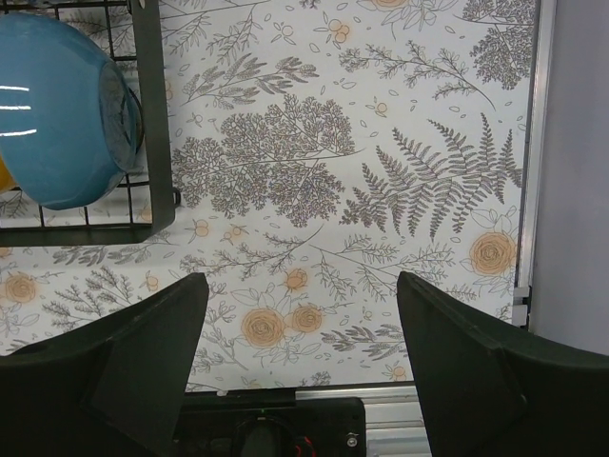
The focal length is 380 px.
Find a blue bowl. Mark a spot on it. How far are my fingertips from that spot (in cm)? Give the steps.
Where the fingertips would meet: at (301, 280), depth ≈ 14.9 cm
Blue bowl: at (68, 137), depth ≈ 20.3 cm
Ahead = object depth - fingertip depth = 20.3 - 14.9 = 5.4 cm
Right of the fingertips ≈ -12.8 cm
Down from the fingertips ≈ -7.1 cm
Total distance = sqrt(ahead^2 + right^2 + down^2) = sqrt(5.4^2 + (-12.8)^2 + (-7.1)^2) = 15.6 cm
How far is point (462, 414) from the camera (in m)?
0.088
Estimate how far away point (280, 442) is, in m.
0.330
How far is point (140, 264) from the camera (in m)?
0.329
